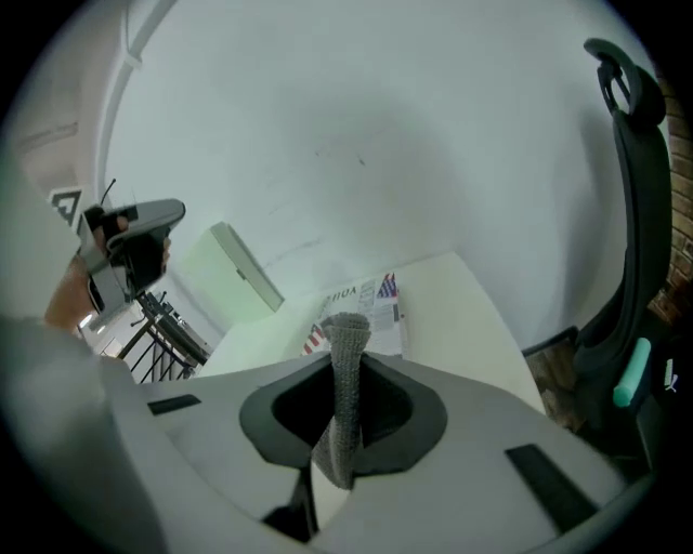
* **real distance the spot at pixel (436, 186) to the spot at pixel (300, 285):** 45 cm
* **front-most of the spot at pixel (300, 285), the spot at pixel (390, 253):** The spot at pixel (390, 253)
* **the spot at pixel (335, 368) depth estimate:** 9 cm
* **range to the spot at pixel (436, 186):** 29 cm
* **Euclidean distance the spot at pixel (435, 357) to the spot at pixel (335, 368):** 17 cm
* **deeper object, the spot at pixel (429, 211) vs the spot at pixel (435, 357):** The spot at pixel (429, 211)
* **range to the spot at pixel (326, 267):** 45 cm
